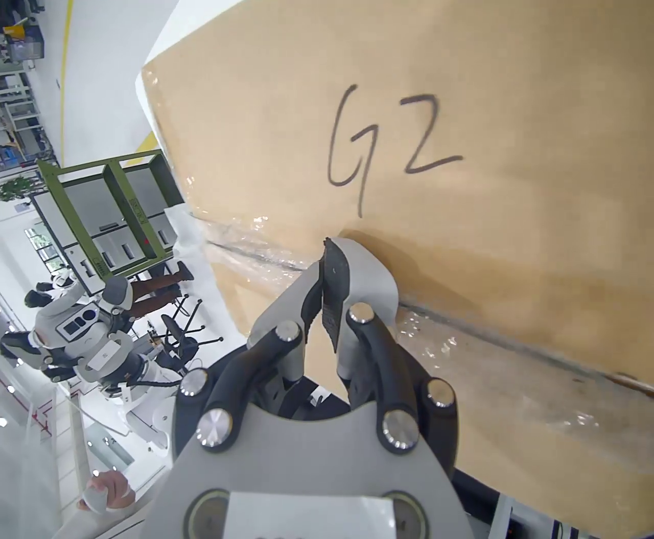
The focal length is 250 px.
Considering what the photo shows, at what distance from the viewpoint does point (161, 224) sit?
1703 millimetres

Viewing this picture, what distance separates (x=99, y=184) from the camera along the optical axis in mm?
1482

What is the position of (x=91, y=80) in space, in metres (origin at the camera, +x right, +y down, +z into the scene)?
(-1.905, -1.577, 1.971)

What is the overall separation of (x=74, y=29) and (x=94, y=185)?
1.665 metres

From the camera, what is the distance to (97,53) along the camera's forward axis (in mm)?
1717

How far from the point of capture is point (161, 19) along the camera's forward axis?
1159 millimetres

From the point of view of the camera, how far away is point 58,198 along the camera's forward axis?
1.173 m

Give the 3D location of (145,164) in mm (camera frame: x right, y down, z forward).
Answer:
(-1102, -648, 1601)

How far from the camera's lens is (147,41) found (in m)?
1.306

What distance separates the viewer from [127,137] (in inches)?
77.59

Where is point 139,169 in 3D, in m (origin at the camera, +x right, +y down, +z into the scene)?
(-1.127, -0.600, 1.573)

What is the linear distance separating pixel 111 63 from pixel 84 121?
1.303 metres

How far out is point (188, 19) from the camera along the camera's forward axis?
305 millimetres

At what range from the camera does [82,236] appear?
1.271 m
